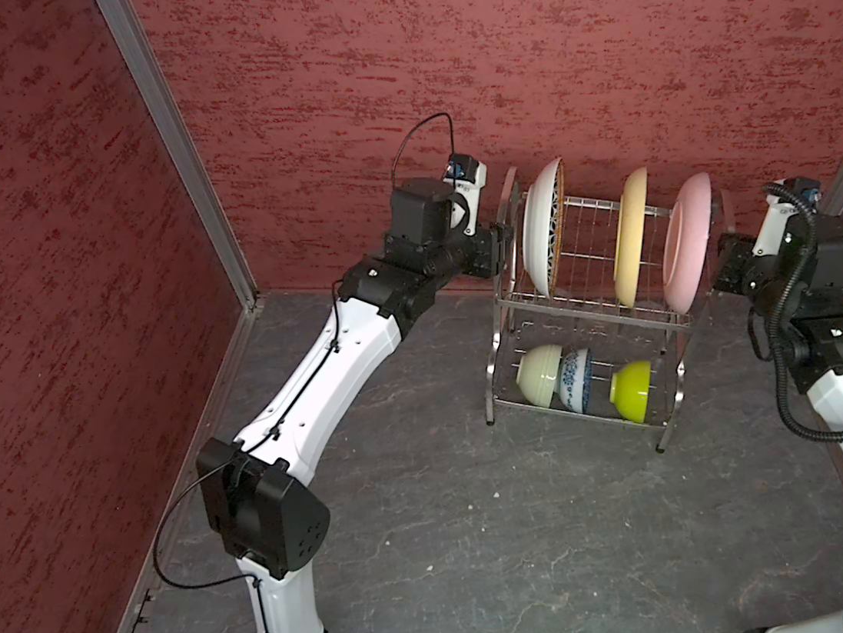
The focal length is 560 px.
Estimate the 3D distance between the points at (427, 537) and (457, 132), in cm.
68.0
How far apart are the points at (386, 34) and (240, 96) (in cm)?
27.9
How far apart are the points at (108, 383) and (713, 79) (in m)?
1.043
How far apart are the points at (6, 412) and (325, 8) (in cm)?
67.5
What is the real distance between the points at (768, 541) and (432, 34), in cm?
94.9
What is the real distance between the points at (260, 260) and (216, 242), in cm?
9.7
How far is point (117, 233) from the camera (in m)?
0.834
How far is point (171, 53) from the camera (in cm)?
87.5
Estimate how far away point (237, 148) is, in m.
0.995
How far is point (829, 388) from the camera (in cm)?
50.8
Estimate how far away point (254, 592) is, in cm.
56.1
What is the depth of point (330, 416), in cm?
51.7
